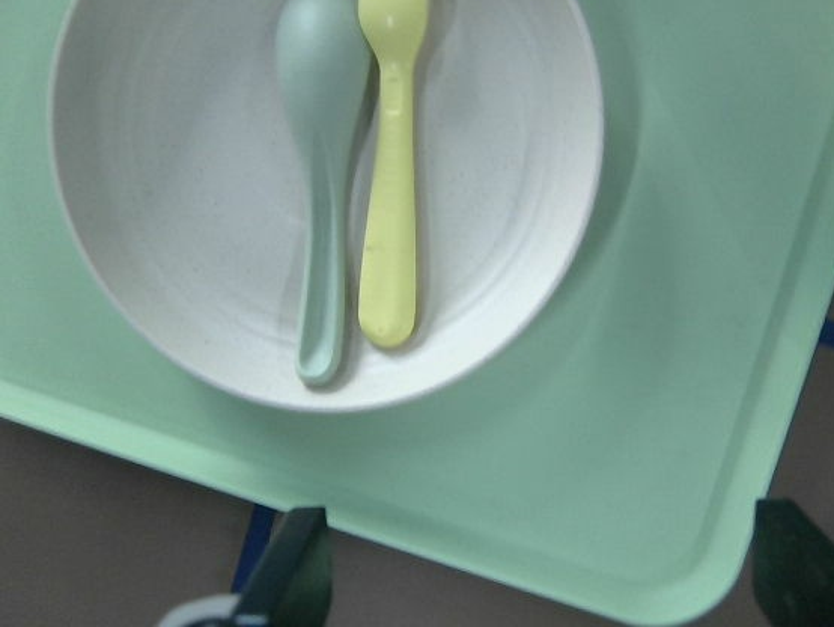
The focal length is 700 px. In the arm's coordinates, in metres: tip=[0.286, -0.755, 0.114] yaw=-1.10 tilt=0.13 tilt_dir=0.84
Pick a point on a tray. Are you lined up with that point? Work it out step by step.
Tray: pixel (590, 472)
Where the gripper would land: (532, 419)
Offset right in the image ≈ 0.023 m
Offset up in the image ≈ -0.022 m
Image right, in the arm's axes = (cos(yaw), sin(yaw)) = (cos(-1.10), sin(-1.10)) = (0.454, -0.891)
Image up, in the arm's axes = (-sin(yaw), cos(yaw)) = (0.891, 0.454)
Move = offset right · image right + offset up · image up = 0.023 · (0.454, -0.891) + (-0.022) · (0.891, 0.454) = (-0.009, -0.030) m
Target = tip + move = (0.286, -0.755) + (-0.009, -0.030) = (0.277, -0.785) m
Distance to move = √((-0.009)² + (-0.030)²) = 0.031 m
Lined up (within 0.02 m)? 0.031 ≥ 0.02, so no
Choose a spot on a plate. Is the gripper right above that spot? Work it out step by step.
Plate: pixel (182, 178)
Where the gripper would land: (532, 419)
Offset right in the image ≈ -0.132 m
Offset up in the image ≈ 0.096 m
Image right, in the arm's axes = (cos(yaw), sin(yaw)) = (cos(-1.10), sin(-1.10)) = (0.454, -0.891)
Image up, in the arm's axes = (-sin(yaw), cos(yaw)) = (0.891, 0.454)
Move = offset right · image right + offset up · image up = -0.132 · (0.454, -0.891) + 0.096 · (0.891, 0.454) = (0.026, 0.161) m
Target = tip + move = (0.286, -0.755) + (0.026, 0.161) = (0.312, -0.594) m
Distance to move = √(0.026² + 0.161²) = 0.163 m
Lined up (within 0.02 m)? 0.163 ≥ 0.02, so no
